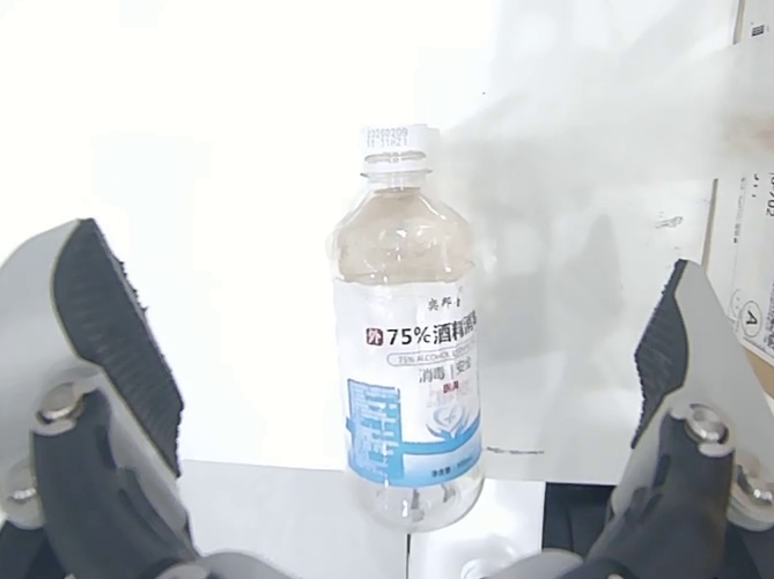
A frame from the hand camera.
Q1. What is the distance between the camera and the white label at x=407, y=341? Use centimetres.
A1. 21.5 centimetres

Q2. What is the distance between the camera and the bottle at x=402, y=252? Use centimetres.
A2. 21.4 centimetres

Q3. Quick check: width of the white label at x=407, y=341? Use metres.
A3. 0.056 metres

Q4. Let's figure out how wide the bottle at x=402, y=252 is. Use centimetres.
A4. 5.8 centimetres

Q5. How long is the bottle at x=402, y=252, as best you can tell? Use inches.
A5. 6.8 inches

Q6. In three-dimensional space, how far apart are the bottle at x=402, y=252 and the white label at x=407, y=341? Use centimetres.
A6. 3.5 centimetres

